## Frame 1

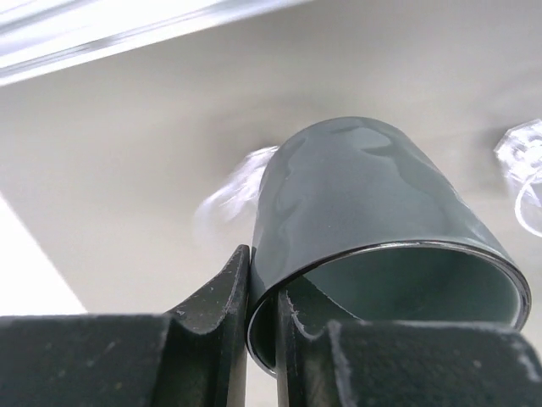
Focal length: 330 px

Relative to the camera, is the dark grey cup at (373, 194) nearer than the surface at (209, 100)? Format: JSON {"value": true}
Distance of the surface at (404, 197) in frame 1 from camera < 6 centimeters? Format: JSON {"value": false}
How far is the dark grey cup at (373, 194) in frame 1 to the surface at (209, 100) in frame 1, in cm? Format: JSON {"value_cm": 23.7}
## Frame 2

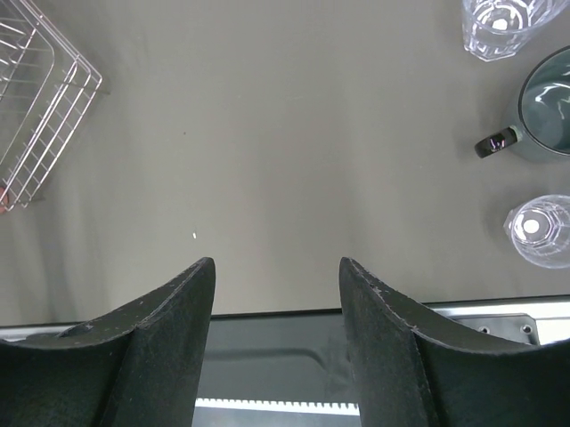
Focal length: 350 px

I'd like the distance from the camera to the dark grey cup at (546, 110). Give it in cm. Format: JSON {"value_cm": 35.0}
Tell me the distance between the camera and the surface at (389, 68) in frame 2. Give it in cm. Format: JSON {"value_cm": 40.3}
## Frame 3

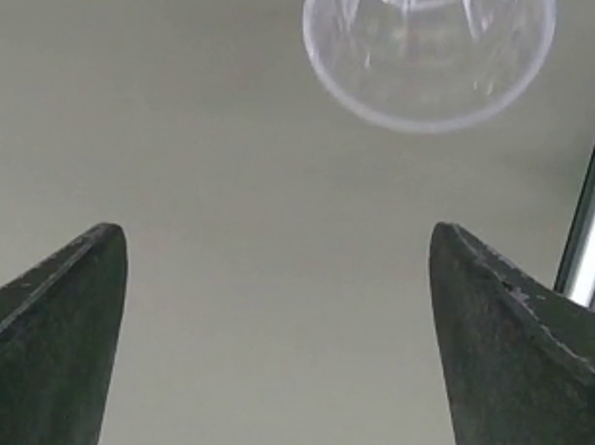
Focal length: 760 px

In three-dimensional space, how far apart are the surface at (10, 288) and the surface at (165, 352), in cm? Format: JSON {"value_cm": 30.9}
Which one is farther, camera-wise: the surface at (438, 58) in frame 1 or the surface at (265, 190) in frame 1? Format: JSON {"value": "surface at (438, 58) in frame 1"}
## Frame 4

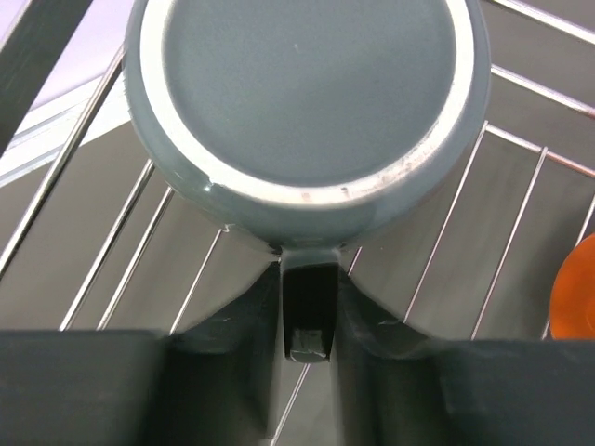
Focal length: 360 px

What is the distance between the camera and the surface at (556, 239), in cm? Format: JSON {"value_cm": 17.3}
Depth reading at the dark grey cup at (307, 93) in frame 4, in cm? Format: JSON {"value_cm": 7.8}
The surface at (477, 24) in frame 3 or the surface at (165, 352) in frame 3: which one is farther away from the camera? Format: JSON {"value": "surface at (165, 352) in frame 3"}
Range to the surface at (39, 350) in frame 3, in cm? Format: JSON {"value_cm": 9.8}
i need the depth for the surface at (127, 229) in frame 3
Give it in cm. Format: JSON {"value_cm": 35.3}
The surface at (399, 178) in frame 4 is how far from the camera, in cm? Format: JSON {"value_cm": 7.6}
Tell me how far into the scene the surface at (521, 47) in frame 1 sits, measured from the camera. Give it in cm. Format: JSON {"value_cm": 22.4}
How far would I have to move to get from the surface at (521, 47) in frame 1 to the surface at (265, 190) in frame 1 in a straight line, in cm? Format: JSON {"value_cm": 21.7}
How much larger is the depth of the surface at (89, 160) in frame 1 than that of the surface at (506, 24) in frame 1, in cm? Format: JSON {"value_cm": 15.6}
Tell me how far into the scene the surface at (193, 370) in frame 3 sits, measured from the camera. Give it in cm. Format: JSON {"value_cm": 41.8}
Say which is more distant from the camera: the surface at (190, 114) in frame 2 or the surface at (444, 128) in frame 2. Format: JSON {"value": "surface at (190, 114) in frame 2"}
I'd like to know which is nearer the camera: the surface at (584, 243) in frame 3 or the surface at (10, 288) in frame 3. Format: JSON {"value": "surface at (10, 288) in frame 3"}
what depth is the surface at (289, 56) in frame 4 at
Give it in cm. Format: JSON {"value_cm": 7.9}
